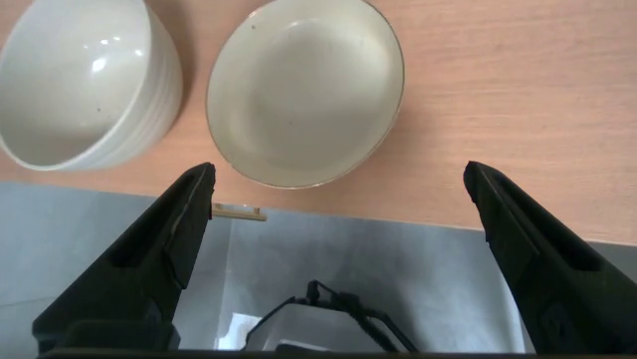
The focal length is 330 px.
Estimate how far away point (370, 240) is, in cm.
98.4
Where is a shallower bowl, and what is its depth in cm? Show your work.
Location: (307, 92)
Endpoints: (207, 94), (402, 94)
Size in pixels = 402 - 207 = 195 px
Real size ≈ 14.9 cm
Depth = focal length · real size / size in pixels = 330 · 14.9 / 195 = 25.2 cm
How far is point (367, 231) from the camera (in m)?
0.99
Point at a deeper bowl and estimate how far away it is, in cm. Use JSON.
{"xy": [85, 80], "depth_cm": 29.5}
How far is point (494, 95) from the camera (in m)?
0.22
